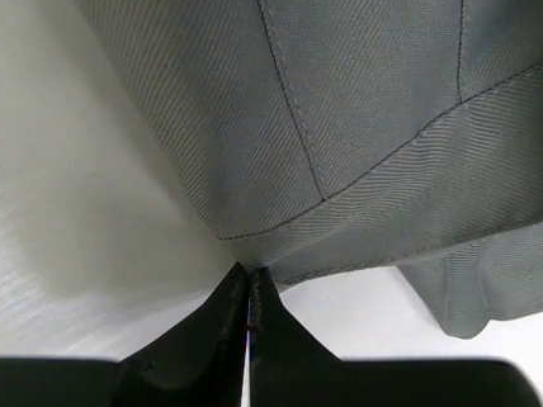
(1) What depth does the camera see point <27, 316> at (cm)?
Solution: 12.8
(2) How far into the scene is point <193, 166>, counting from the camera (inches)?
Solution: 4.8
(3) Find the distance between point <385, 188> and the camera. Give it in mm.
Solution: 144
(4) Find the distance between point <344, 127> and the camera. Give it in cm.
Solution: 12.7
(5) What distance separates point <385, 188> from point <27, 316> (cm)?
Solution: 10.3
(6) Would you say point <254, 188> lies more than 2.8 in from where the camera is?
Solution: yes
